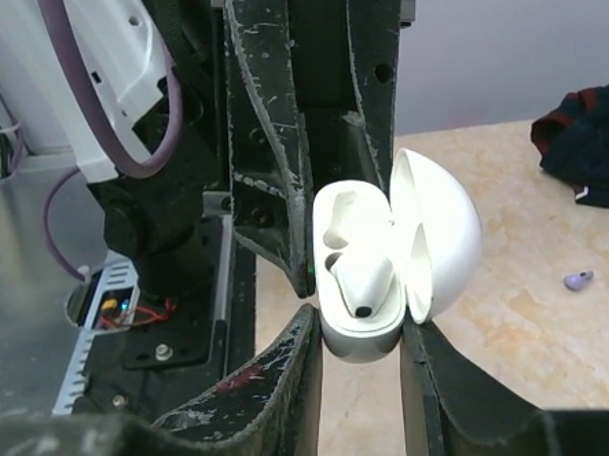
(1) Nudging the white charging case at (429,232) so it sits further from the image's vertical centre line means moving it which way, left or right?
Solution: Right
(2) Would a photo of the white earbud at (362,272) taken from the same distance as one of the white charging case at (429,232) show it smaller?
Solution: Yes
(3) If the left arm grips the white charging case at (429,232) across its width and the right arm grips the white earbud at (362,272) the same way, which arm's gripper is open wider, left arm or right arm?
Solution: Left arm
